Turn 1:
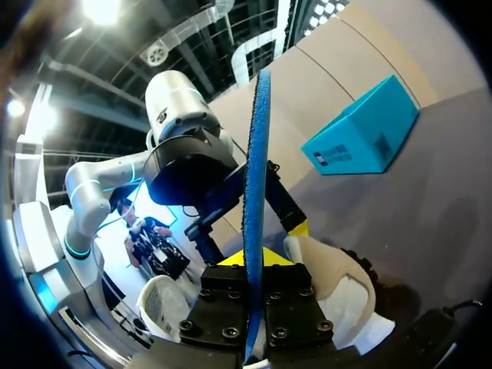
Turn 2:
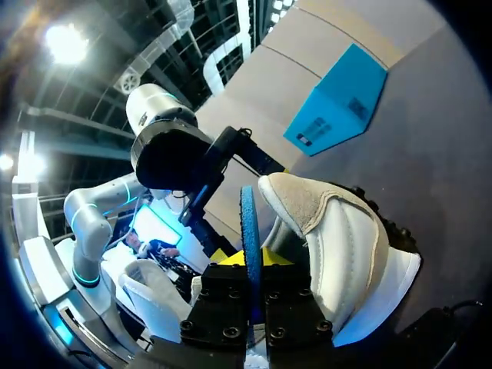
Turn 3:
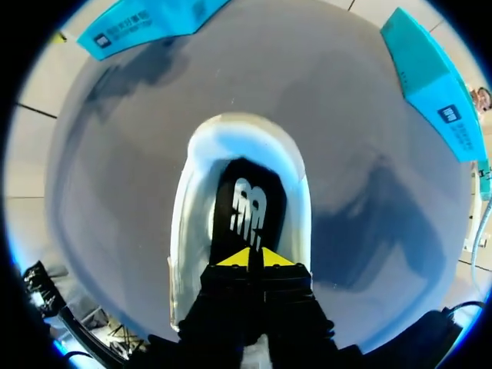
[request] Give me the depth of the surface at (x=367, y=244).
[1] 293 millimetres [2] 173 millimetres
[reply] 2
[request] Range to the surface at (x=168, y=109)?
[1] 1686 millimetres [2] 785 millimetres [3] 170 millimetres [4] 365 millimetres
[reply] 3
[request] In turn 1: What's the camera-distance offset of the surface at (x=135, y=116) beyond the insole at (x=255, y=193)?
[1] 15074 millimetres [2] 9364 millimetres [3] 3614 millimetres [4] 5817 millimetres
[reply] 3
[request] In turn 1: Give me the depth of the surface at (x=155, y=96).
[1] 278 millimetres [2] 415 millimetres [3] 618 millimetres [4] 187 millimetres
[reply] 4
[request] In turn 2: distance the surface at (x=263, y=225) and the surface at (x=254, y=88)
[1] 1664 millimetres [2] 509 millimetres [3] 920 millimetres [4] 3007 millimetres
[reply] 1
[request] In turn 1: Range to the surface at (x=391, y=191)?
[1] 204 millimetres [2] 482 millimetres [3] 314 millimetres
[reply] 1
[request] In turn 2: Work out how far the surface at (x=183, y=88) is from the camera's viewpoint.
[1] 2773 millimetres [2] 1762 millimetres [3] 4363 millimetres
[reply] 3
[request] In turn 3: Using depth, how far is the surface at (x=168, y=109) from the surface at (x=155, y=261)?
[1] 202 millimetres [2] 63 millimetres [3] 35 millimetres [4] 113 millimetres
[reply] 1
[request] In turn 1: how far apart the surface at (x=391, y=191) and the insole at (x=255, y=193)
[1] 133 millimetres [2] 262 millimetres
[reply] 2
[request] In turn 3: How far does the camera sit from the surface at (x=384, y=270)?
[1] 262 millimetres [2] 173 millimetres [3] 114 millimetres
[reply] 2
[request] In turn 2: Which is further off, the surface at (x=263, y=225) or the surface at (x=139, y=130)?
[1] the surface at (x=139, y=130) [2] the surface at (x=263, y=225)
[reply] 2
